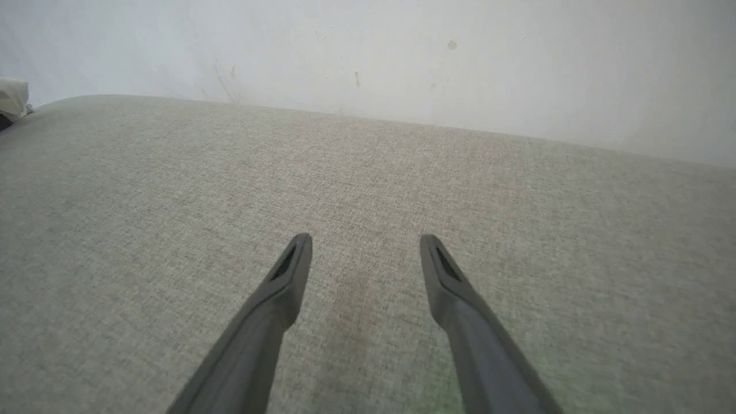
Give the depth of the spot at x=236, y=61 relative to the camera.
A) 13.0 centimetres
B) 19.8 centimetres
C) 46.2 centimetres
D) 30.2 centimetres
C) 46.2 centimetres
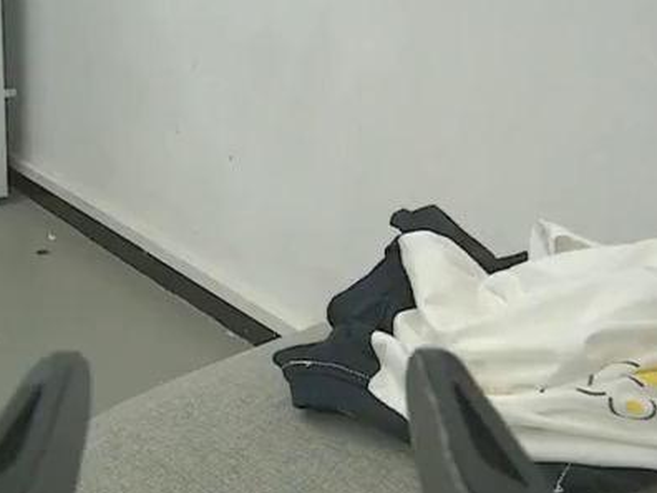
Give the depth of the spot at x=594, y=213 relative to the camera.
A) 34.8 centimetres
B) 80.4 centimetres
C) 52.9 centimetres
B) 80.4 centimetres
